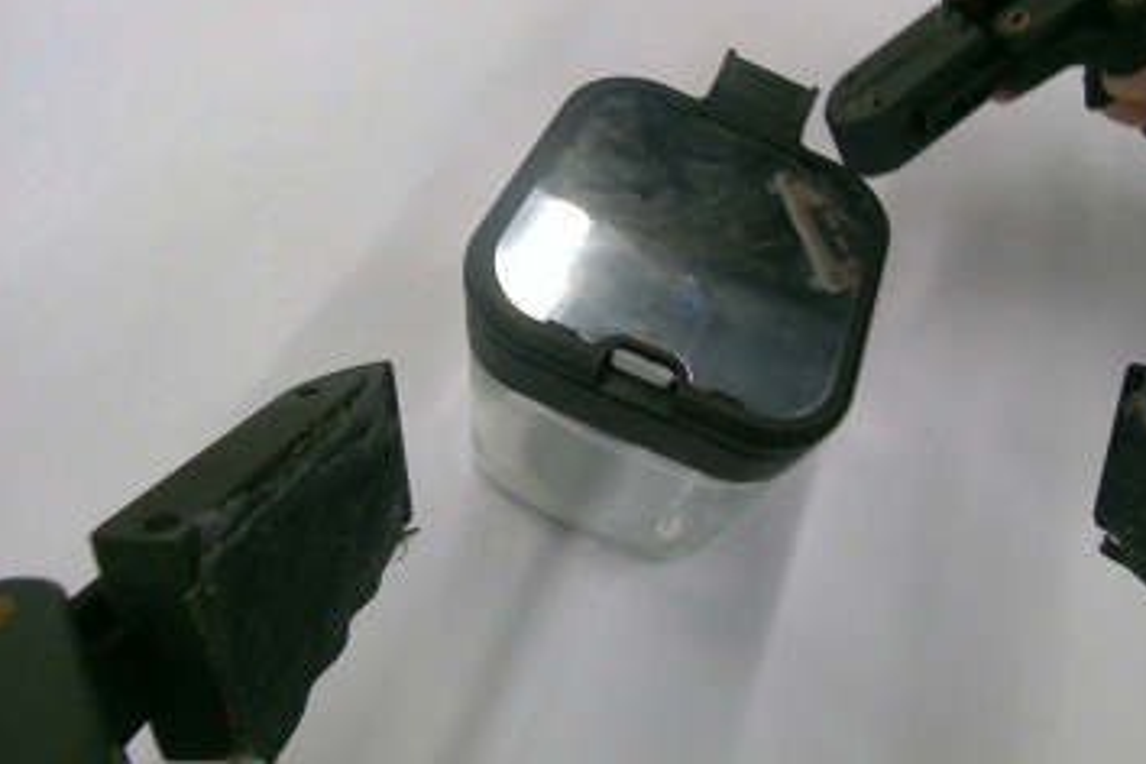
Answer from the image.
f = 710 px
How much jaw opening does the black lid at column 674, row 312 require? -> Around 2.9 inches, I'd say.
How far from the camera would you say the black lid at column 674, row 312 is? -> About 5.0 inches from the camera.
